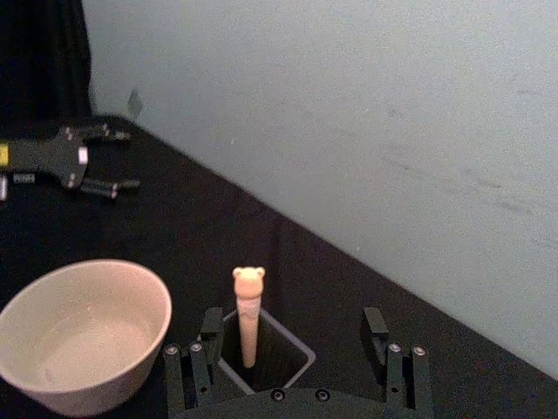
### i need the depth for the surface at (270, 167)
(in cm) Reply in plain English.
I'd say 59 cm.

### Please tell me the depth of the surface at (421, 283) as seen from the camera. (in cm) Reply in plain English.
About 47 cm.

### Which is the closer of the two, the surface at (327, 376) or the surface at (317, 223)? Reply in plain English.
Pretty sure it's the surface at (327, 376).

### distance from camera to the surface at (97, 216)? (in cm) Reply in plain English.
The depth is 51 cm.

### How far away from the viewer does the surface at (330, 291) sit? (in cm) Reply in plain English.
That's 45 cm.

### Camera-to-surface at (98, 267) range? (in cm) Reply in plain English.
I'd say 33 cm.

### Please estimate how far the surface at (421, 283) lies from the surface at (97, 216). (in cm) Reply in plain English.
I get 48 cm.

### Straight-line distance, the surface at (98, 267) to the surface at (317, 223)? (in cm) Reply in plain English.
They're about 33 cm apart.

